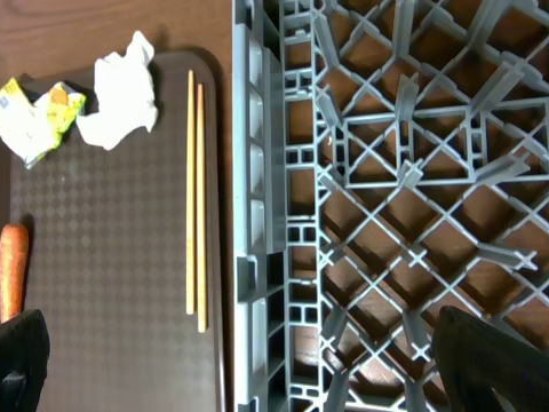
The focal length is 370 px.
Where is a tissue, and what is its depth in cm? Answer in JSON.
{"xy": [122, 78], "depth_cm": 37.3}
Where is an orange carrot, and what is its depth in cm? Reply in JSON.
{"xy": [15, 236], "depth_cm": 41.9}
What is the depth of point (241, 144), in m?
0.25
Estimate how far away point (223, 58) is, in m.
0.37
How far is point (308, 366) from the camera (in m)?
0.32
